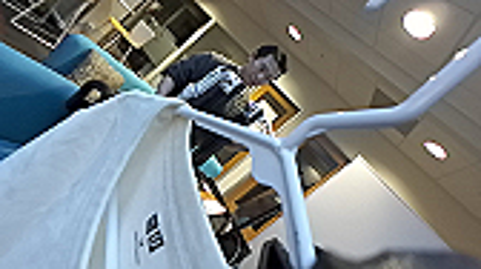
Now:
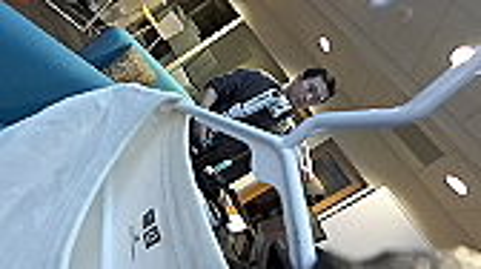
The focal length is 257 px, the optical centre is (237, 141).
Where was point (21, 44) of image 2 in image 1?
out of view
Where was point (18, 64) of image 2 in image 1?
out of view
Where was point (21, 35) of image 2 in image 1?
out of view
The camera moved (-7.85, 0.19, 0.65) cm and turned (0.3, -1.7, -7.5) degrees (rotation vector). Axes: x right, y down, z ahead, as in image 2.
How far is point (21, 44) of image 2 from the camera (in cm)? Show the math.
In image 1: out of view, so can't triangulate
Depth by eye ≈ 75.4 cm
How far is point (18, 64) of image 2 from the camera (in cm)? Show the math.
In image 1: out of view, so can't triangulate
Depth by eye ≈ 77.6 cm
